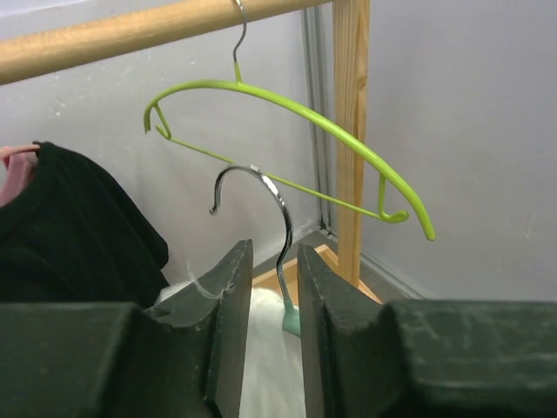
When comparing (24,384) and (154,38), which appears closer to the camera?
(24,384)

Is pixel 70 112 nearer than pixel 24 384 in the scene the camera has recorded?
No

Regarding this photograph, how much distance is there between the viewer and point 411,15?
481mm

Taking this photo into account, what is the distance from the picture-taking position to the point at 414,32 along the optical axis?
1.601 ft

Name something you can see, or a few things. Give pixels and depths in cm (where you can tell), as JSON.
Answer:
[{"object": "wooden clothes rail", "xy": [131, 36], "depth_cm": 26.9}, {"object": "lime-green hanger", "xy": [287, 104]}]

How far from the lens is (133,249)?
0.47 metres

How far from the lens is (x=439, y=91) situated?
0.50 meters

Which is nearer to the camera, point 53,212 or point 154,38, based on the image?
point 154,38

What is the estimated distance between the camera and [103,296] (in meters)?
0.38

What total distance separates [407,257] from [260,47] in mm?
512

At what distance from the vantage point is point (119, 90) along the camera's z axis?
51.1 centimetres

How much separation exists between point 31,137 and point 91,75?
12.1 centimetres

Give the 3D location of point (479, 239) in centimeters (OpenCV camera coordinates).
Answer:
(33.2, 4.7, 55.8)

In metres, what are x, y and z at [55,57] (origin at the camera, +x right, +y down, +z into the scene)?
(-0.168, -0.115, 0.254)

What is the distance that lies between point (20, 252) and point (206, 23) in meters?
0.25

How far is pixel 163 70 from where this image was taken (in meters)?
0.53

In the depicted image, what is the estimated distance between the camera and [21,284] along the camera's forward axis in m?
0.27

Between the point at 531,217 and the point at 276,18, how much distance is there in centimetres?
51.7
